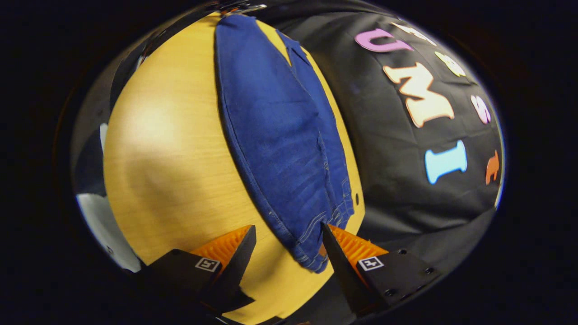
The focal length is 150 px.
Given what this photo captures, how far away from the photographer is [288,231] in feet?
0.56

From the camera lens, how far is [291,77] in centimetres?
26.3

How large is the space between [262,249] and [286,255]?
1.96 inches

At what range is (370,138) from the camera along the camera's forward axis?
57.3 cm

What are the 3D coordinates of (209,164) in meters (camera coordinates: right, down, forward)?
(-0.075, -0.002, 0.121)

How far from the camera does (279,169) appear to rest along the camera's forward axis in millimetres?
188

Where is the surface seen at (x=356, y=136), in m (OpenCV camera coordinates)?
(0.315, -0.159, 0.612)

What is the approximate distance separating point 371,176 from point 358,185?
0.306ft

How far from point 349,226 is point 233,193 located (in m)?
0.43

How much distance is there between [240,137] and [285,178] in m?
0.08

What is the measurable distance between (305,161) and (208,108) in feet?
0.56

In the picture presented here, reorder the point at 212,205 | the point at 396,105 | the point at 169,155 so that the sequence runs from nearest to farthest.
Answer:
the point at 169,155 < the point at 212,205 < the point at 396,105

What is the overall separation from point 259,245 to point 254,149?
12.8cm

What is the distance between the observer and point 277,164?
18.7cm

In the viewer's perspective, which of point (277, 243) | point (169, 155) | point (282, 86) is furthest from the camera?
point (282, 86)

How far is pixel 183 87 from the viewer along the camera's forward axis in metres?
0.10

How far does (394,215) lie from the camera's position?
23.26 inches

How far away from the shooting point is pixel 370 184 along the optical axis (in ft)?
2.06

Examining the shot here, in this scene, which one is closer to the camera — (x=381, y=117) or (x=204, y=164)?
(x=204, y=164)

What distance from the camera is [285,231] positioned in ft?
0.55

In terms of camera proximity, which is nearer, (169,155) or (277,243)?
(169,155)

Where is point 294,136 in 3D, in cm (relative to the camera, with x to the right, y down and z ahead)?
(0.8, -5.3, 23.0)

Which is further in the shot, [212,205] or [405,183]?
[405,183]
